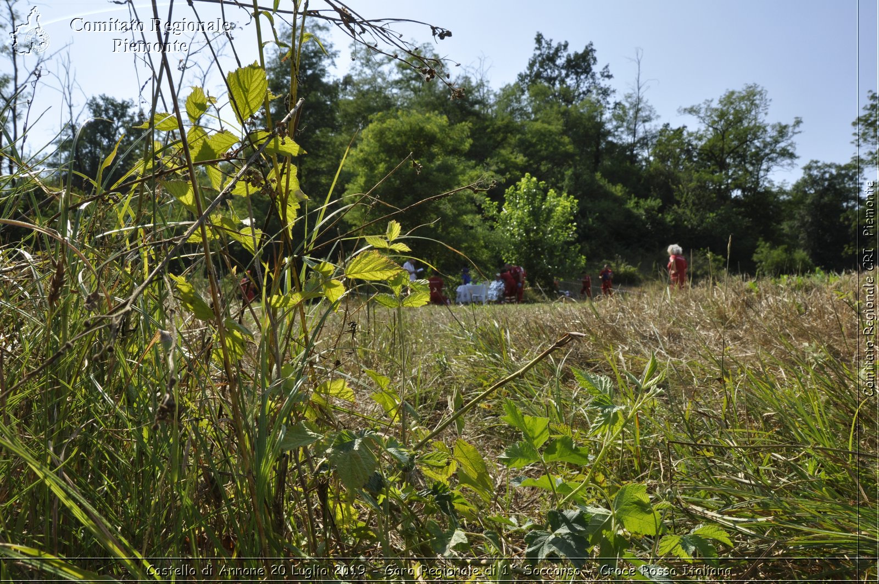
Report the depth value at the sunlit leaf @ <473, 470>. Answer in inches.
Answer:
26.0 inches.
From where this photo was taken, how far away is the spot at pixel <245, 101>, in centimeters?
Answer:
63.4 centimeters.
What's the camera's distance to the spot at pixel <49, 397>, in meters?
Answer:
0.646 meters.
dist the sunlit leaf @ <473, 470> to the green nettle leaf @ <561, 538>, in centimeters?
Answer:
10.9 centimeters.
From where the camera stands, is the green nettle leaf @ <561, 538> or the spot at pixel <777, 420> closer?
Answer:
The green nettle leaf @ <561, 538>.
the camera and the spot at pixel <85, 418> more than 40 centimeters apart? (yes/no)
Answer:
Yes.
